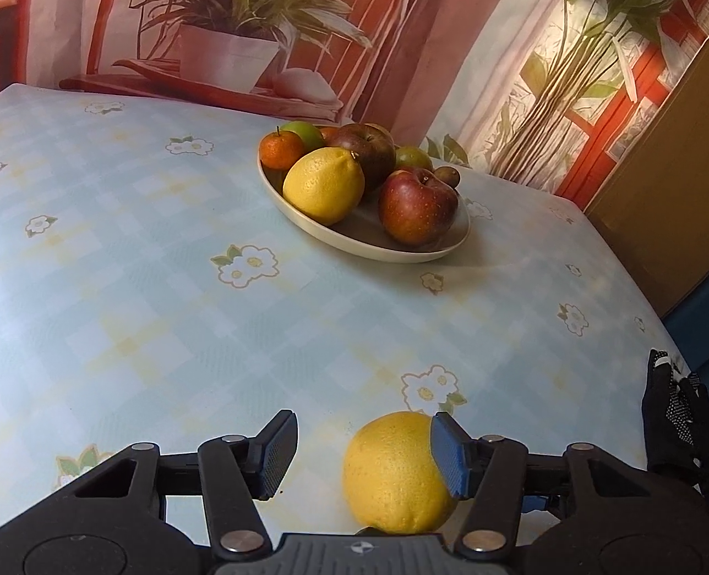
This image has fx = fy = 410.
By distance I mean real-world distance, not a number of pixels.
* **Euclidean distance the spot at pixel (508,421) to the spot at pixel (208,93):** 54.6 cm.
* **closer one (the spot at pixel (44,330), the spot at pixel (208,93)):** The spot at pixel (44,330).
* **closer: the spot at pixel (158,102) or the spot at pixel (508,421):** The spot at pixel (508,421).
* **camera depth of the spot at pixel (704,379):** 55.9 cm.
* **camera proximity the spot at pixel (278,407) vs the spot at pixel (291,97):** The spot at pixel (278,407).
